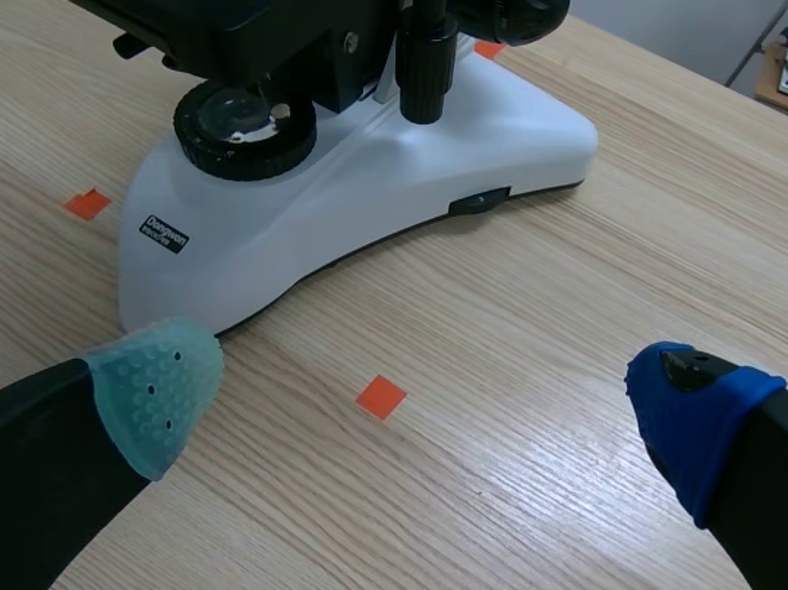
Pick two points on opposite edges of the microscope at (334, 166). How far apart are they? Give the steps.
Actual span ≈ 25.7 cm
Opposite edges: (139, 166), (588, 166)
Span in the image = 588 - 139 = 449 px
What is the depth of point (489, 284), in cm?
34.3
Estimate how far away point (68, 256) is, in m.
0.318
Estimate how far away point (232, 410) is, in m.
0.288
